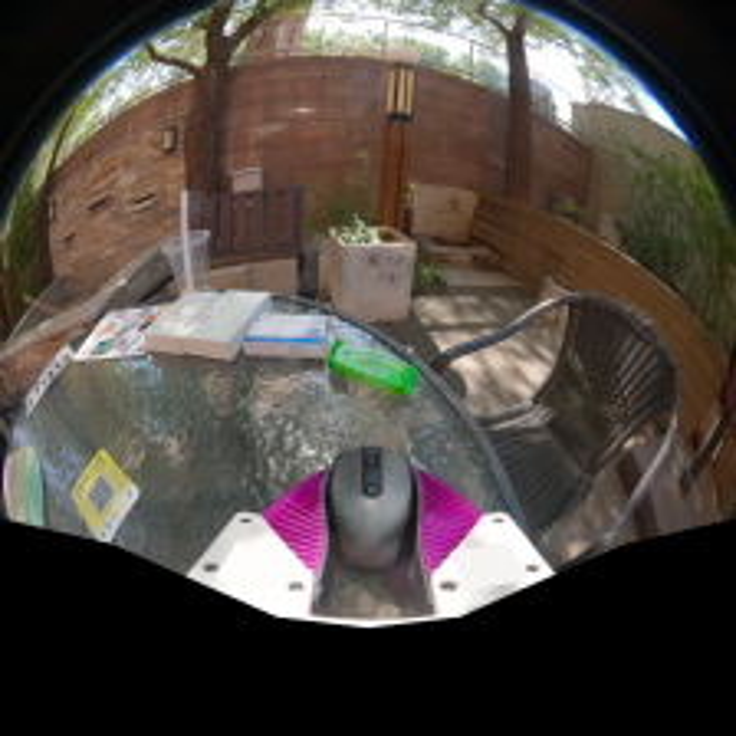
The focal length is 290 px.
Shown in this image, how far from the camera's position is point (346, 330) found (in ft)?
1.21

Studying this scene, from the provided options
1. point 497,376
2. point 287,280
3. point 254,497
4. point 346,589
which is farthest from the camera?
point 287,280

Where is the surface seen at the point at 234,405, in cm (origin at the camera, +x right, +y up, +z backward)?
(-13.1, -3.8, -26.0)

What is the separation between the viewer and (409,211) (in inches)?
111.42

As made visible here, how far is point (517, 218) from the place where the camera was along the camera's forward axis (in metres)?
2.36

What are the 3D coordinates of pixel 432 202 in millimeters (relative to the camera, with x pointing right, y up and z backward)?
(722, 1869, -2820)

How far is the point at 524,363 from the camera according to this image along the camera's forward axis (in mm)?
1595

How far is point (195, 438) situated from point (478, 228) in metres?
3.59

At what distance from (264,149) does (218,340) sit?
308.5 centimetres

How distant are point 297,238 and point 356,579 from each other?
1.04 m

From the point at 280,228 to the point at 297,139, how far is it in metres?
2.32

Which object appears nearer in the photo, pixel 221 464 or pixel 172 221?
pixel 221 464

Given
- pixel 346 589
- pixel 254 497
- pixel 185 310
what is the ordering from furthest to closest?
1. pixel 185 310
2. pixel 254 497
3. pixel 346 589

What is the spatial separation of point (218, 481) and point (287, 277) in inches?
75.67

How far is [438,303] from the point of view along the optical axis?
203.5cm

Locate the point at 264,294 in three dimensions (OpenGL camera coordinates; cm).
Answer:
(-14.7, 10.4, -38.1)

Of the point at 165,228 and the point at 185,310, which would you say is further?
the point at 165,228

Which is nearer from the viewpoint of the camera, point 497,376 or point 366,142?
point 497,376

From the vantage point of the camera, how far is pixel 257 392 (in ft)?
0.90

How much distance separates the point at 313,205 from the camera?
9.111 feet

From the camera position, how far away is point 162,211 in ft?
6.81

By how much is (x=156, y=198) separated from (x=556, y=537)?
12.332 feet

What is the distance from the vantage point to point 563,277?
200.3 centimetres
